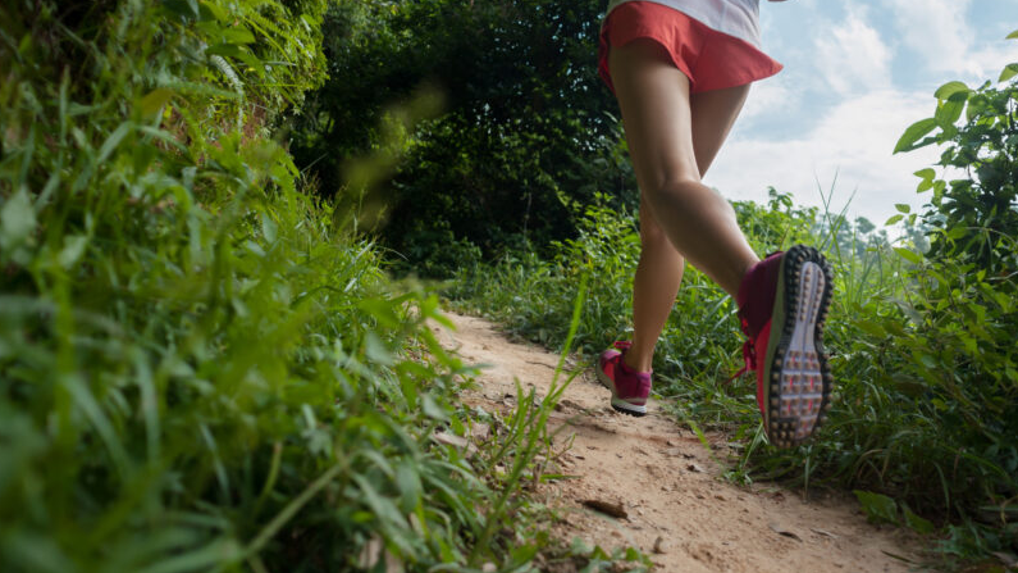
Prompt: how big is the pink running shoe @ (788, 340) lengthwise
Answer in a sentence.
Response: Judging from the image, the pink running shoe @ (788, 340) is about 11.6in long.

